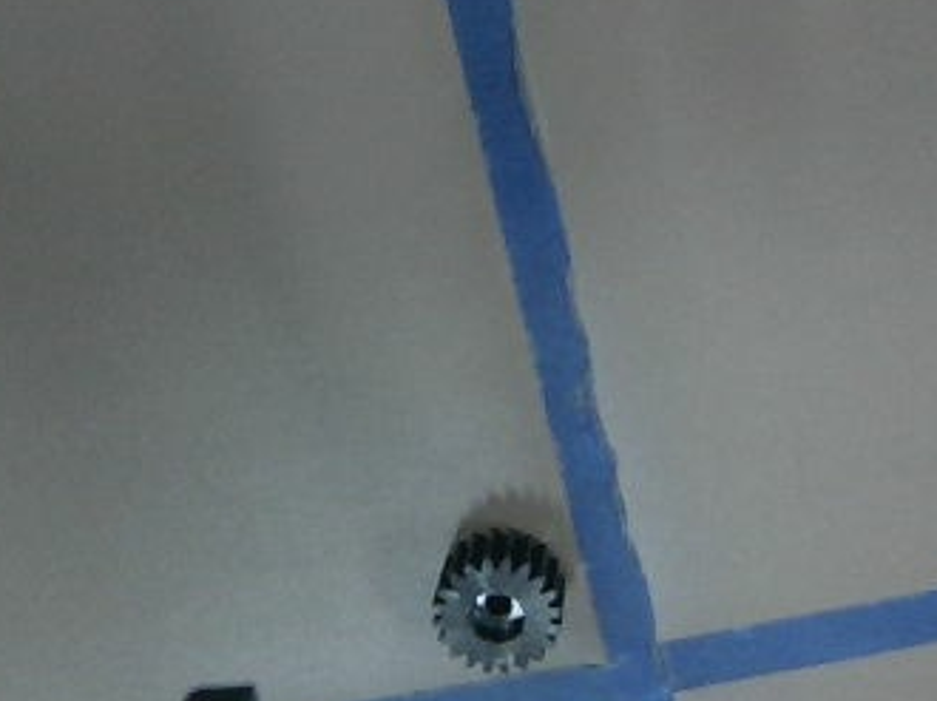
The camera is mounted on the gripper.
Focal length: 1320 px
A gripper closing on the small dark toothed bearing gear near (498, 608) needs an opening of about 2.2 cm.
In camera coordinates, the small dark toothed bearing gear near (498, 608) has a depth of 22.4 cm.
